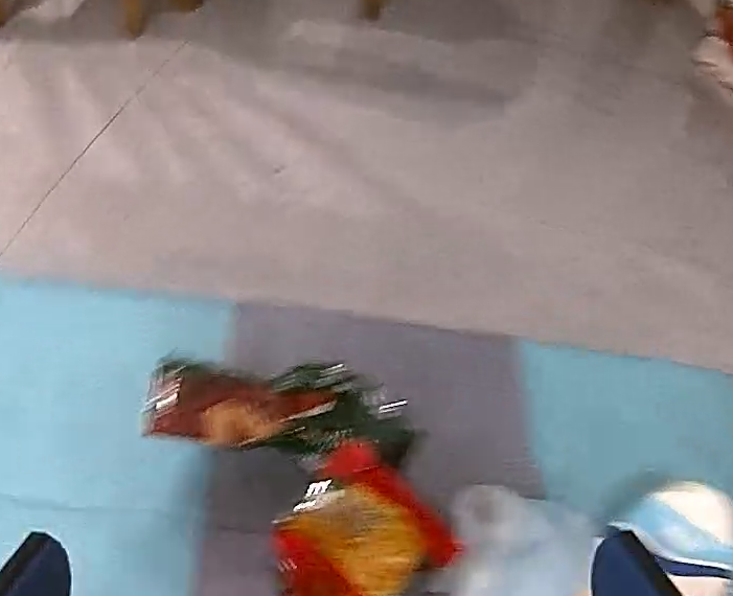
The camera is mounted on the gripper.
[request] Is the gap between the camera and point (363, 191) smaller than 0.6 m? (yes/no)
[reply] no
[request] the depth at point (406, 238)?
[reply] 0.93 m
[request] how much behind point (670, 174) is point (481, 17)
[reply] 0.41 m
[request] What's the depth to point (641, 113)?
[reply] 1.54 m
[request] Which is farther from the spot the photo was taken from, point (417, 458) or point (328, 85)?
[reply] point (328, 85)
